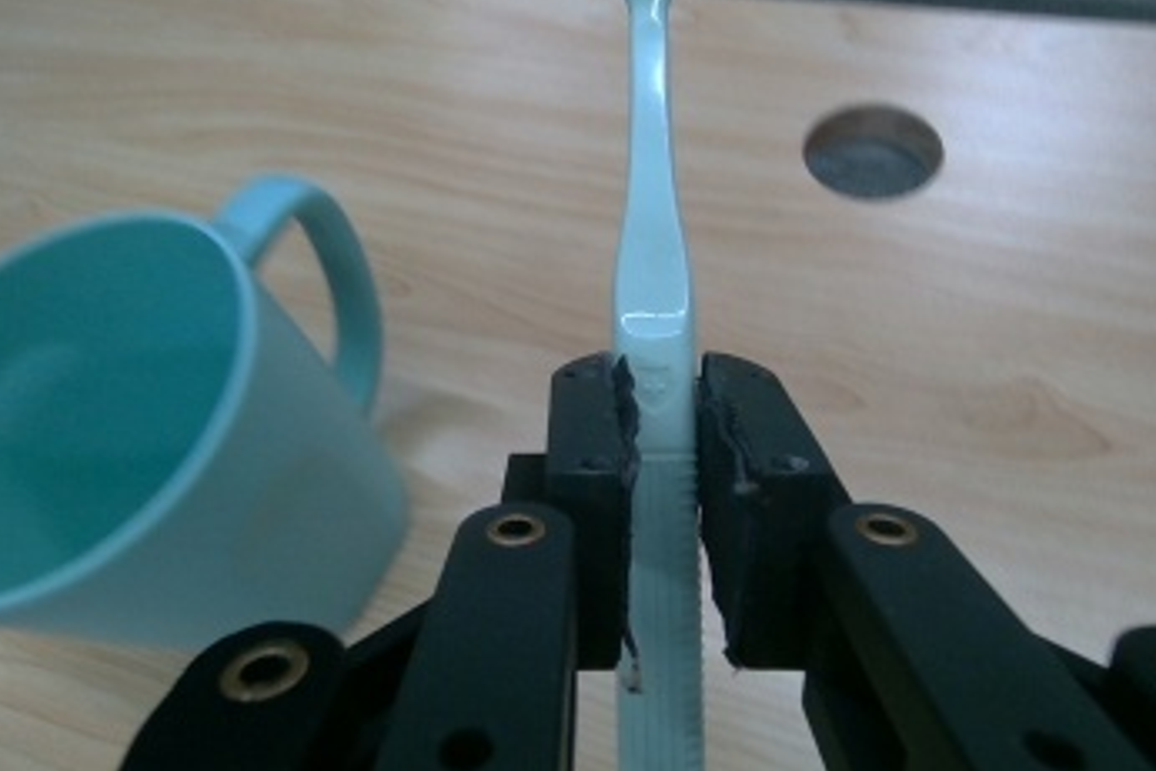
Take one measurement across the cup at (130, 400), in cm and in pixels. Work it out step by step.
Physical size: about 9.4 cm
Edge pixels: (108, 217), (160, 641)
Size in pixels = sqrt((160 - 108)^2 + (641 - 217)^2) = 427 px
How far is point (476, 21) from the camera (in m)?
0.348
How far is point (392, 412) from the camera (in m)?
0.244
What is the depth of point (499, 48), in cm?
33.5
